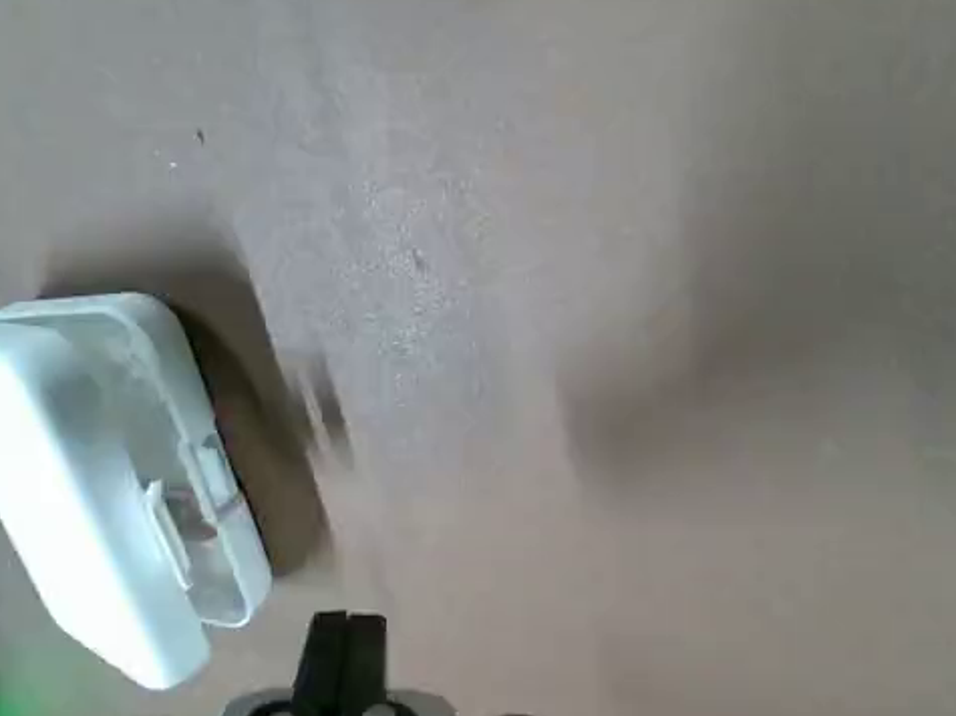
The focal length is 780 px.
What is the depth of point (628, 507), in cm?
18.2
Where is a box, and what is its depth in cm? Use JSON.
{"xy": [81, 477], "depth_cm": 20.3}
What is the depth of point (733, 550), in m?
0.17
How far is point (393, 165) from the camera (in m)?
0.17
